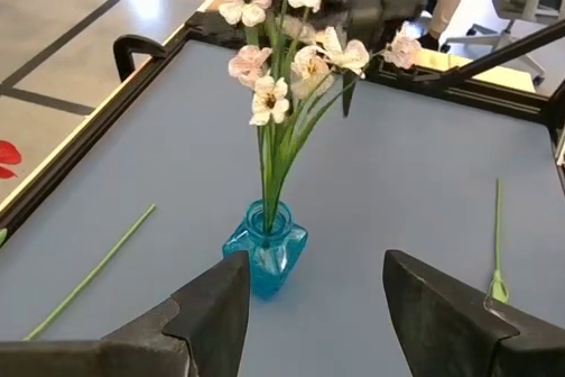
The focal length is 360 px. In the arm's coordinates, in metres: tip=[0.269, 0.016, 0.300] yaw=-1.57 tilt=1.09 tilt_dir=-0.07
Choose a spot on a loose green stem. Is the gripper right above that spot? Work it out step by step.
Loose green stem: pixel (90, 275)
Going straight down, the gripper lands: below the picture
Offset right in the picture: about -0.198 m
Offset up in the picture: about 0.160 m
Picture right, in the arm's axes = (cos(yaw), sin(yaw)) = (cos(-1.57), sin(-1.57)) = (0.001, -1.000)
Picture up, in the arm's axes = (-sin(yaw), cos(yaw)) = (1.000, 0.001)
Move = offset right * picture right + offset up * picture up = -0.198 * (0.001, -1.000) + 0.160 * (1.000, 0.001) = (0.160, 0.198) m
Target = tip + move = (0.269, 0.016) + (0.160, 0.198) = (0.429, 0.214) m
Distance to move = sqrt(0.160^2 + 0.198^2) = 0.255 m
Lined up (within 0.02 m)? 0.255 >= 0.02, so no
